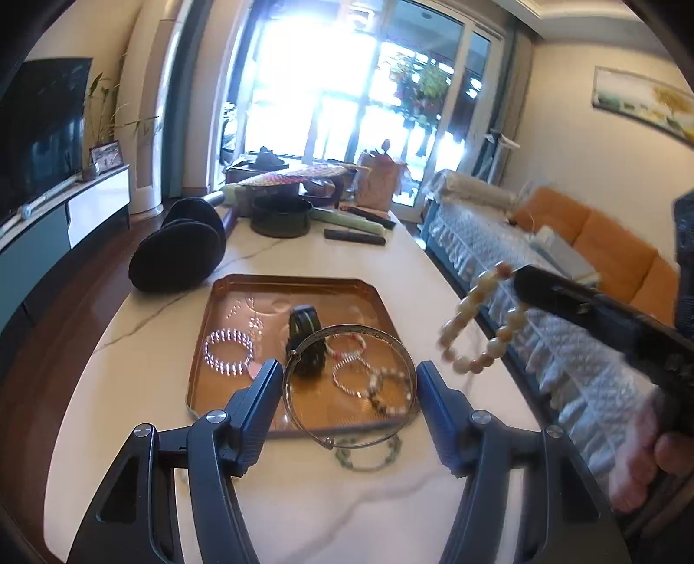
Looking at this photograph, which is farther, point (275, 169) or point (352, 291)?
point (275, 169)

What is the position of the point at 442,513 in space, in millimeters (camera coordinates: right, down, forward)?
(89, 208, 176)

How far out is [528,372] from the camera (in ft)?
2.693

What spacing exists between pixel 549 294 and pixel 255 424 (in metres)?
0.132

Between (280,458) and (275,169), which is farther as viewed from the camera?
(275,169)

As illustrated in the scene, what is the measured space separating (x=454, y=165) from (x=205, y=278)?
97.64 inches

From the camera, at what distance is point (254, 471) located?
7.27 inches

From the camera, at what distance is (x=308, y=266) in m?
0.485

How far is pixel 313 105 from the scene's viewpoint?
1.718m

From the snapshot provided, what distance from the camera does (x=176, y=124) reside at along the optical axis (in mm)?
1353

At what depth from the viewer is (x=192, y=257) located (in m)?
0.319

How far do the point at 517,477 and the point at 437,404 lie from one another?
0.267 metres

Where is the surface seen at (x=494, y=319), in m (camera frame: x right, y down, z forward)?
(0.647, 0.117, 1.055)

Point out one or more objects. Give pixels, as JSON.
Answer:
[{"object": "dark thick bangle", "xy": [311, 360]}, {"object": "cream beaded bracelet", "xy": [482, 326]}, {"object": "greenish ring-shaped bracelet", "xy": [367, 454]}, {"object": "sparkling crystal bracelet", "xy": [228, 352]}, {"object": "thin silver wire bangle", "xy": [347, 382]}]

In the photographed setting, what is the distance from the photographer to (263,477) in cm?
18.2

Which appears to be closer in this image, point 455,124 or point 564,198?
point 564,198

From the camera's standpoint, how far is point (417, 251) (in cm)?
66.5

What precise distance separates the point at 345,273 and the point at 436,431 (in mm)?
421
